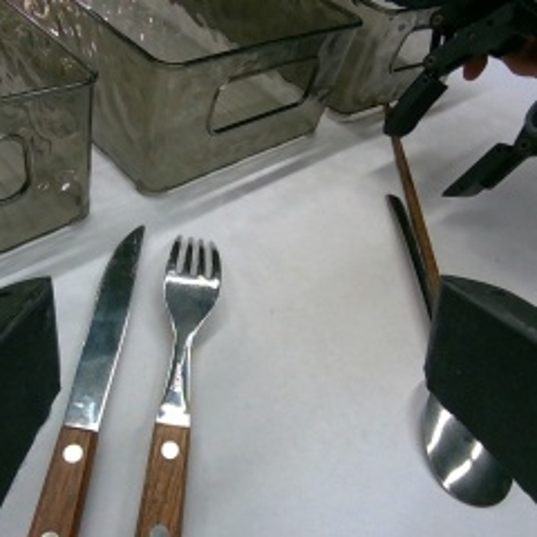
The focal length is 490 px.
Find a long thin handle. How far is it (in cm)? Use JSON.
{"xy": [59, 509], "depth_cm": 15.2}
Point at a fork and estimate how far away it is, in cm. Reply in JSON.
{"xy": [193, 271], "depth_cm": 22.1}
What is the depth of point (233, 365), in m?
0.207
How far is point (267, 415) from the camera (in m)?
0.195
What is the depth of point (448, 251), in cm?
28.4
